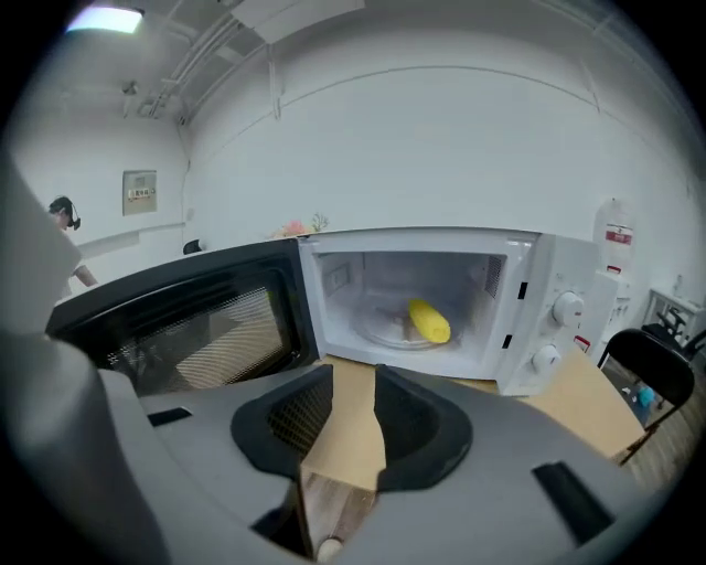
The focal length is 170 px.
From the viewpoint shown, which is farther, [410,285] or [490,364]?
[410,285]

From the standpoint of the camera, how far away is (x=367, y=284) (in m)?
0.522

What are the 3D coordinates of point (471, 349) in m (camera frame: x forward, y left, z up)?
(0.247, -0.207, -0.120)

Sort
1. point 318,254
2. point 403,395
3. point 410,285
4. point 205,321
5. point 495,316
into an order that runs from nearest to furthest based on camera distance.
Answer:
point 403,395 < point 205,321 < point 495,316 < point 318,254 < point 410,285

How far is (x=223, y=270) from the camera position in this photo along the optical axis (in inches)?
6.36

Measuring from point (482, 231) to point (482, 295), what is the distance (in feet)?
0.444

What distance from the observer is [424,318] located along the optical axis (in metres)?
0.288

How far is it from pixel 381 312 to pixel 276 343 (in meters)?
0.251

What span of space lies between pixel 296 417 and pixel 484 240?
0.238 metres

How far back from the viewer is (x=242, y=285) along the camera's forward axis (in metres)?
0.188

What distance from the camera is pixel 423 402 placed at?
6.2cm

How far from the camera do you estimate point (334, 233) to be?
235 millimetres

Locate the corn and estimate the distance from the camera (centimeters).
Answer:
(429, 320), 27.0 centimeters

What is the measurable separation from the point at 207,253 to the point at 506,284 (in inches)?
14.01

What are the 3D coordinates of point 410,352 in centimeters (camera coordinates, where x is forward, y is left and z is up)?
(26.9, -9.9, -12.4)

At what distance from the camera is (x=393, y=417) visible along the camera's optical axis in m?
0.083

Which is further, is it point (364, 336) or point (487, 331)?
point (364, 336)

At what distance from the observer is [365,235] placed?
218 millimetres
